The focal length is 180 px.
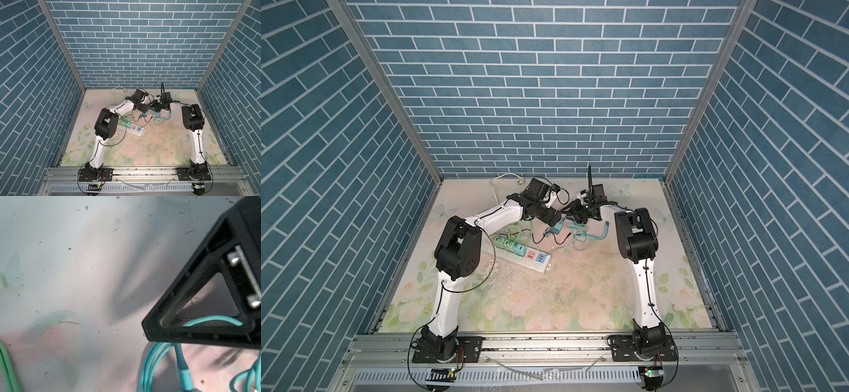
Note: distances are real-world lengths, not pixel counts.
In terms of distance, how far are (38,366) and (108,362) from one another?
0.204 ft

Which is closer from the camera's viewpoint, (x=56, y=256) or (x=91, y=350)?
(x=91, y=350)

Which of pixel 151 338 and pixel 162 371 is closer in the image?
pixel 151 338

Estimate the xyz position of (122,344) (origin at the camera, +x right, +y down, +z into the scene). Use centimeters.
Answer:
(-0.7, 4.4, 16.0)

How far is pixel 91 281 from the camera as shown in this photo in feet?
0.582

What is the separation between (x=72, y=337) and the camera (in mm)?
162

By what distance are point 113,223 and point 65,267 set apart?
0.212 feet

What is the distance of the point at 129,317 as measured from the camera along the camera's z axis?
0.546 feet

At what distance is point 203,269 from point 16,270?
175 mm

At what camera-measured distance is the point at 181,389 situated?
0.147 metres

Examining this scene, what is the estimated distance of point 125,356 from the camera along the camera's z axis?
0.156 m

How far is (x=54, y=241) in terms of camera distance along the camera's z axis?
7.50 inches

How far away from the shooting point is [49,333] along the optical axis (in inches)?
6.44

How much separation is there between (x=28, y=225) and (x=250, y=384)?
252 mm

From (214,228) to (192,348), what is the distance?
103 mm

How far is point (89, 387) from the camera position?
5.89 inches

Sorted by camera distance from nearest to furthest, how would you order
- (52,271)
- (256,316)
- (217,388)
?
(256,316), (217,388), (52,271)

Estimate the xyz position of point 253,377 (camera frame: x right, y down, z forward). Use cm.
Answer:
(10.8, 6.9, 14.7)

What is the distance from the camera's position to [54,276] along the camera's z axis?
0.589 ft

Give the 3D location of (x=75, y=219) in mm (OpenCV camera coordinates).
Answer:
(-58, -71, 197)

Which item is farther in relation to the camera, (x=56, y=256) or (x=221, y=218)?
(x=56, y=256)

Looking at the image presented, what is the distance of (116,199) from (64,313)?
124mm

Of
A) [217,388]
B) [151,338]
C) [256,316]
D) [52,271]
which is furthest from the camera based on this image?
[52,271]
